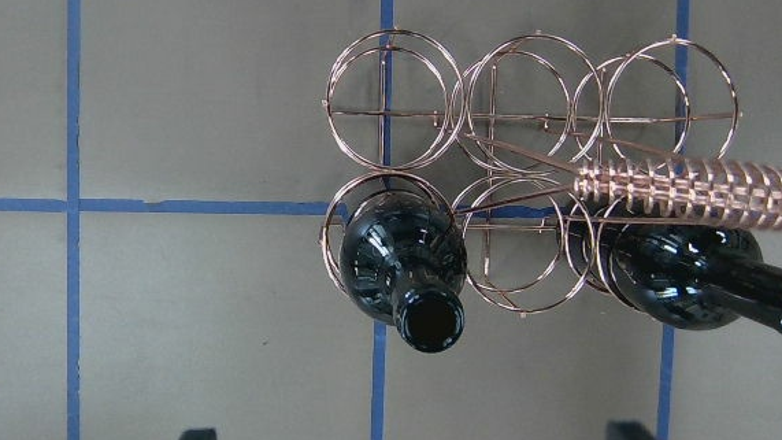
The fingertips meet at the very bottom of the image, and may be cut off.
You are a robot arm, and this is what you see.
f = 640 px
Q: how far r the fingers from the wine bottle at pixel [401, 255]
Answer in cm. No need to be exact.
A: 17
